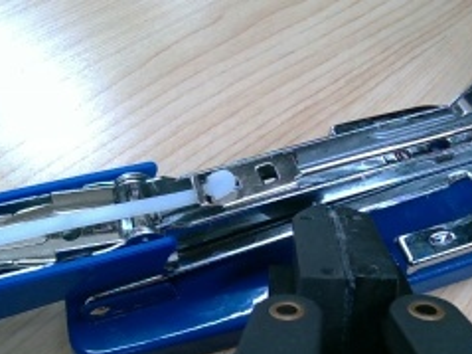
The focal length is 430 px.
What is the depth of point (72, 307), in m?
0.10
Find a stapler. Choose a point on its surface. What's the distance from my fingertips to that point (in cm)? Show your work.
Where the fingertips would meet: pixel (324, 245), depth ≈ 11.2 cm
Stapler: pixel (131, 242), depth ≈ 9.2 cm
Forward = object depth − fingertip depth = 9.2 − 11.2 = -2.0 cm
Right of the fingertips ≈ -4.3 cm
Down from the fingertips ≈ -0.1 cm
Straight-line distance = √(forward² + right² + down²) = √((-2.0)² + (-4.3)² + (-0.1)²) = 4.7 cm
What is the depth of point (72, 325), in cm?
10.2
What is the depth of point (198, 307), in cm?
10.6
